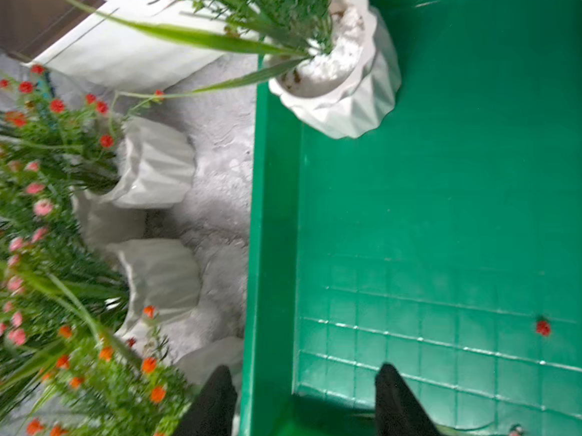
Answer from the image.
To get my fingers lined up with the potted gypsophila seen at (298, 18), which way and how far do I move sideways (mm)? left 7 mm
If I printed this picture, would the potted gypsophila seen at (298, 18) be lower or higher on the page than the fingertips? higher
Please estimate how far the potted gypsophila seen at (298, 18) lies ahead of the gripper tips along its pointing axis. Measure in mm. about 166 mm
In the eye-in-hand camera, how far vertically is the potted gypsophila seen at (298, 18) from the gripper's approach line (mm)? up 86 mm
